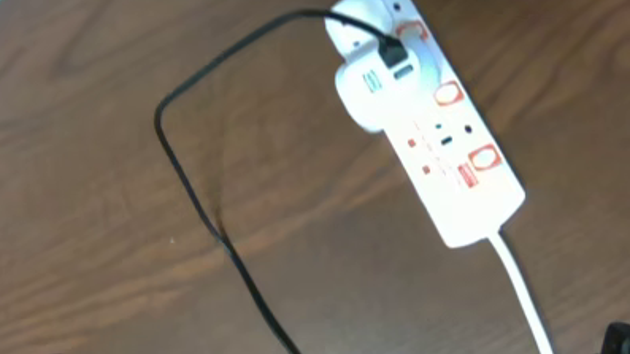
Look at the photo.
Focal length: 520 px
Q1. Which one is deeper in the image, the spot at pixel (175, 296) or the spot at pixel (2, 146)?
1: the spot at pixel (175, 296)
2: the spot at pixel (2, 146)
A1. 2: the spot at pixel (2, 146)

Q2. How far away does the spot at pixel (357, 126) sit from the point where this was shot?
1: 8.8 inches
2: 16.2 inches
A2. 2: 16.2 inches

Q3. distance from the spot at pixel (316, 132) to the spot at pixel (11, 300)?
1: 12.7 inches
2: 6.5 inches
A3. 1: 12.7 inches

